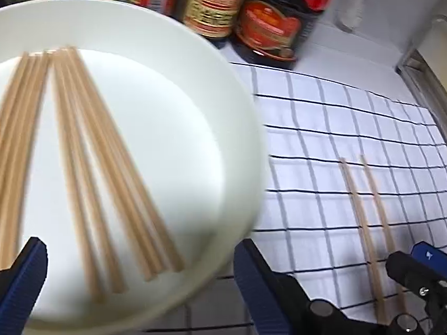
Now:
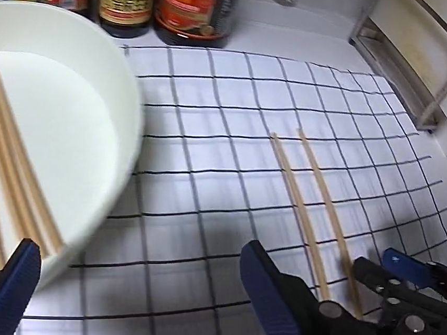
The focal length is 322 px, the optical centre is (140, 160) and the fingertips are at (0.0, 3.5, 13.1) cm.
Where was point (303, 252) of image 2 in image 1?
[365, 269]
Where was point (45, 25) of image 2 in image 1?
[143, 30]
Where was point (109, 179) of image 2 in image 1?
[218, 195]
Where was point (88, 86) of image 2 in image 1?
[186, 97]
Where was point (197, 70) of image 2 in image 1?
[277, 91]
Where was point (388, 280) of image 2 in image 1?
[436, 281]
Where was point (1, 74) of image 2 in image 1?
[92, 74]
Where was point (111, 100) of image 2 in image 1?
[215, 115]
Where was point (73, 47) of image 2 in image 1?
[174, 56]
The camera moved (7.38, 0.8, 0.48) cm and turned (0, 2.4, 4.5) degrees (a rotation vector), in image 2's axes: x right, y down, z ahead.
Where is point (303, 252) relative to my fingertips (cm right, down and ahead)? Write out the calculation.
Same point in image 1: (365, 269)
Lens distortion: too large to triangulate
Depth by eye ≈ 24.5 cm
Right of the camera ≈ 14.0 cm
Down from the camera ≈ 8.0 cm
From the fingertips = (right, down, depth) − fingertips = (14.0, 8.0, 24.5) − (0.0, 3.5, 13.1) = (14.0, 4.5, 11.4) cm
If I closed now, would that point be between the fingertips? no
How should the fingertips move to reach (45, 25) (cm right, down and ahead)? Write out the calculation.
Same point in image 1: (143, 30)
Lens distortion: too large to triangulate
Depth by eye ≈ 28.2 cm
Right of the camera ≈ -9.2 cm
Down from the camera ≈ -13.0 cm
From the fingertips = (right, down, depth) − fingertips = (-9.2, -13.0, 28.2) − (0.0, 3.5, 13.1) = (-9.2, -16.5, 15.1) cm
If I closed now, would that point be between the fingertips? no
